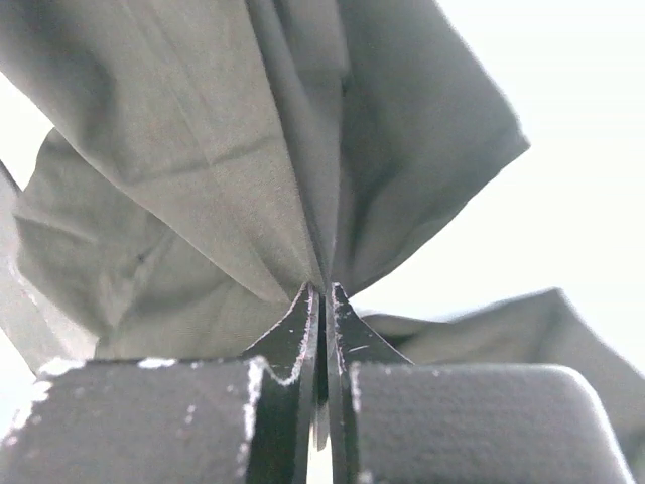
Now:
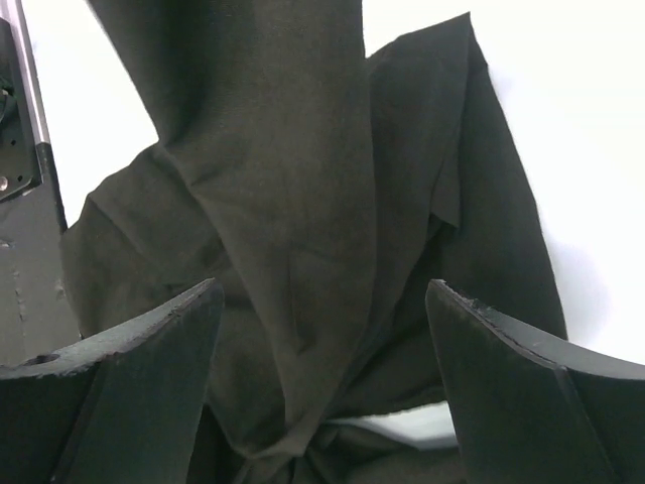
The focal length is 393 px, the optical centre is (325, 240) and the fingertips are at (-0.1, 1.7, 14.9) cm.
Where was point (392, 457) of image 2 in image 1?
[424, 332]
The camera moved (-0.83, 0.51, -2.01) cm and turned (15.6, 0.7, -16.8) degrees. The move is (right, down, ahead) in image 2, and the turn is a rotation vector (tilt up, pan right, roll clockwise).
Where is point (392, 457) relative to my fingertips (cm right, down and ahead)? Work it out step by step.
Match in image 1: (424, 332)
Lens distortion: too large to triangulate
Estimated depth ≈ 24.6 cm
Right of the camera ≈ 4.3 cm
Down from the camera ≈ 13.8 cm
Offset = (right, down, depth) − fingertips = (4.3, 13.8, 24.6) − (-0.1, 1.7, 14.9) = (4.4, 12.1, 9.7) cm
Would the fingertips close on that exact spot? no
